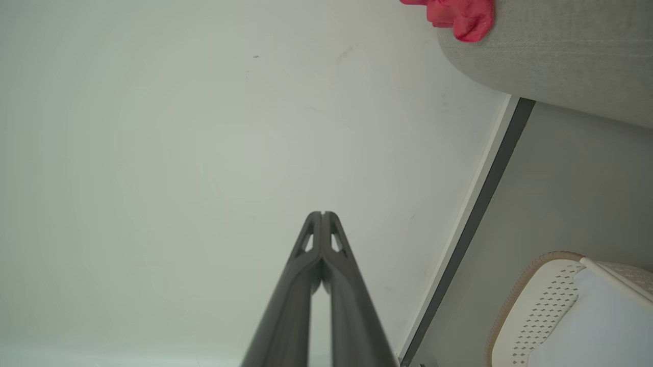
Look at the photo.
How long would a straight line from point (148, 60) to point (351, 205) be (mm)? 518
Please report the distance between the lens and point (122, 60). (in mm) 447
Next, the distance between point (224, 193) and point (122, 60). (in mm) 319
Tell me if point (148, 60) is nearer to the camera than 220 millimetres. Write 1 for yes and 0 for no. 0
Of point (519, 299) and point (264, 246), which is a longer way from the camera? point (264, 246)
